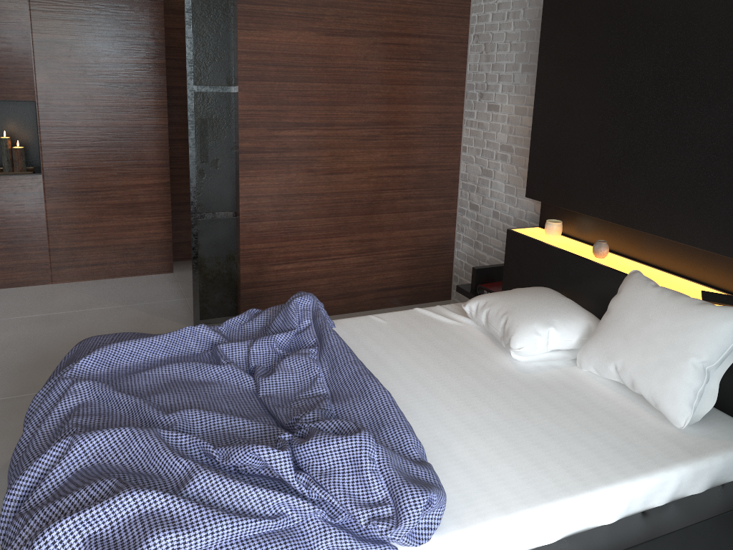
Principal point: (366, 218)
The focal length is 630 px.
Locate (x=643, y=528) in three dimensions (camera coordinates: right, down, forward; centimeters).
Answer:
(78, 87, 178)

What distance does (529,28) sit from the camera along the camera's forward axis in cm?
357

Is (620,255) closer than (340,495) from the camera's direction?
No

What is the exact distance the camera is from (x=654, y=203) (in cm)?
264

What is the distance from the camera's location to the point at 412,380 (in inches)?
93.6

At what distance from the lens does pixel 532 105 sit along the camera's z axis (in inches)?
141

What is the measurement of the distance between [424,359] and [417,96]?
202cm

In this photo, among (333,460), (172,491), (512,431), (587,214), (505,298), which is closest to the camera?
(172,491)

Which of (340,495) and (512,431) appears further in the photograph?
(512,431)

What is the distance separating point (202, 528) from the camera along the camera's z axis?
1344 millimetres

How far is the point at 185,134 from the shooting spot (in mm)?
4992

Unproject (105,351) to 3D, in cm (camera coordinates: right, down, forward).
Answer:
(-90, 46, 219)

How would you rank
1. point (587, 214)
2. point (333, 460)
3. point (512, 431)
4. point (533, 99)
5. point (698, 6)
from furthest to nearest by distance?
point (533, 99)
point (587, 214)
point (698, 6)
point (512, 431)
point (333, 460)

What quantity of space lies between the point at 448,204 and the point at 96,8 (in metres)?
2.73

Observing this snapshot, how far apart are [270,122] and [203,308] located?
1212 mm

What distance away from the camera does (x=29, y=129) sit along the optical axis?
15.1 ft

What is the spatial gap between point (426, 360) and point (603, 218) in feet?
3.55

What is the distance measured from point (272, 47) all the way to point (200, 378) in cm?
209

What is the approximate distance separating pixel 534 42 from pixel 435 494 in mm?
2725

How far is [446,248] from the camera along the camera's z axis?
4.40 metres

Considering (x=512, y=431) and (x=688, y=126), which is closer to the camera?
(x=512, y=431)

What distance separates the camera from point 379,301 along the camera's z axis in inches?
168

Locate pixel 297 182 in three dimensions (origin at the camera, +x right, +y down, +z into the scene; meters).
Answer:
(-0.42, -0.22, 3.85)
